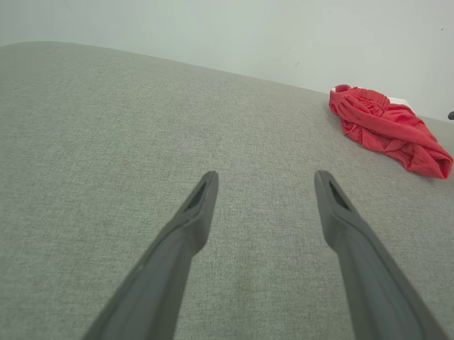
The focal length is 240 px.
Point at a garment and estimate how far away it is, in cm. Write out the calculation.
Position in the image: (388, 131)
Opposite edges: (329, 96), (453, 162)
Apparent span = sqrt((453 - 329)**2 + (162 - 96)**2) = 140 px
Actual span ~ 17.9 cm
Depth = focal length * actual span / apparent span = 240 * 17.9 / 140 = 30.7 cm
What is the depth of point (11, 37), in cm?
54.9
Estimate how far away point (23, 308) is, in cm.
12.1
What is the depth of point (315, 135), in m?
0.298
